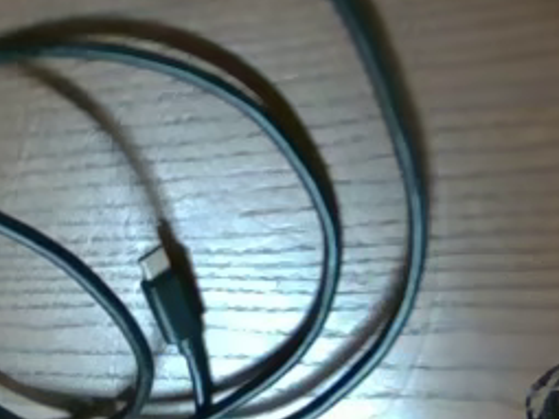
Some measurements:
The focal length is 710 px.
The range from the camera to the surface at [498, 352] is 19.8 centimetres.
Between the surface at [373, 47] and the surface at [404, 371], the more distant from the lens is the surface at [404, 371].
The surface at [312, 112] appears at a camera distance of 17.8 centimetres.
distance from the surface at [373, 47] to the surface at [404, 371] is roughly 8.8 centimetres
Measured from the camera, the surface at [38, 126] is 18.3 centimetres away.
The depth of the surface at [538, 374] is 20.0 centimetres.
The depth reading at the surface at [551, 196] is 18.2 centimetres.
